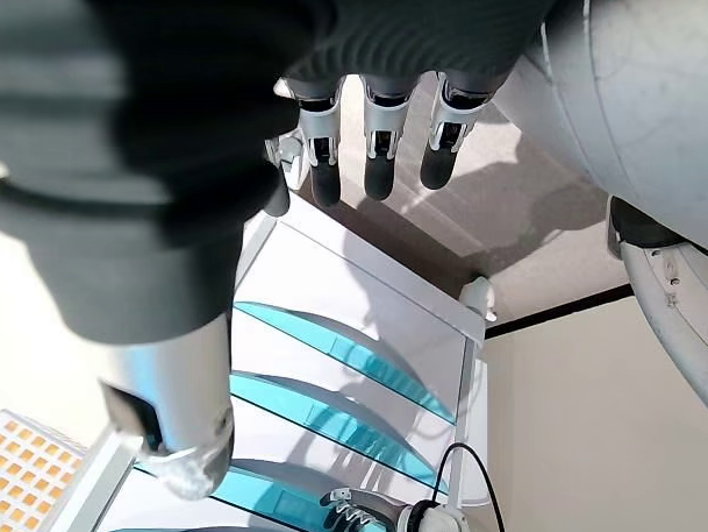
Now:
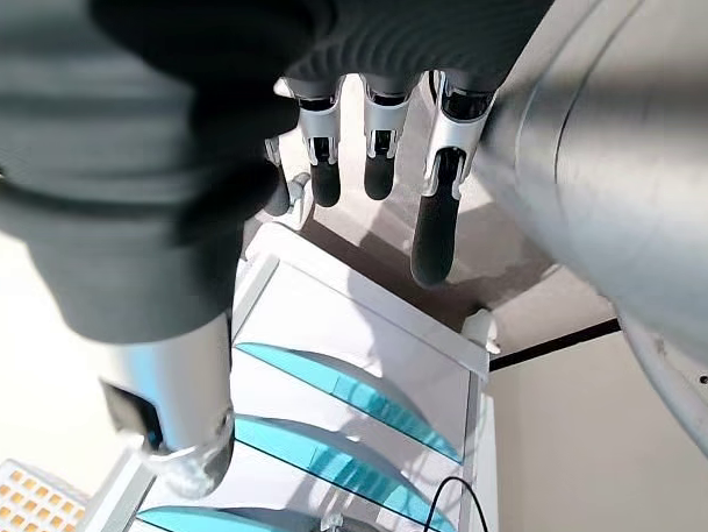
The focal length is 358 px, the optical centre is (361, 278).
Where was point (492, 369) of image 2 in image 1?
[487, 336]
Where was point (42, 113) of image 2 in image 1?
on the gripper
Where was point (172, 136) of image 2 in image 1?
on the gripper
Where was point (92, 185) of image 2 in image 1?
on the gripper
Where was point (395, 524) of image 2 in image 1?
[391, 479]
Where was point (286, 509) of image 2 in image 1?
[287, 462]
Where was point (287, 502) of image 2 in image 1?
[287, 456]
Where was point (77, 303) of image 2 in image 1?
on the gripper
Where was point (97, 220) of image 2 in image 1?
on the gripper
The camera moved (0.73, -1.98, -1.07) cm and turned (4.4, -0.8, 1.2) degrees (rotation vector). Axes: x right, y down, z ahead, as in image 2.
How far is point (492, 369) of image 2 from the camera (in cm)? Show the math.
In image 1: (487, 336)
Lens distortion: small
Corrected for the turn = (487, 336) rotated by (-4.4, 0.8, -1.2) degrees = (496, 362)
Shift in y = 362 - 369 = -7 px, too small to triangulate
Depth by eye ~ 111.6 cm
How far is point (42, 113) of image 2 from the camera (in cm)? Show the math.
In image 1: it moves with the camera, so can't triangulate
Depth by eye ~ 3.8 cm
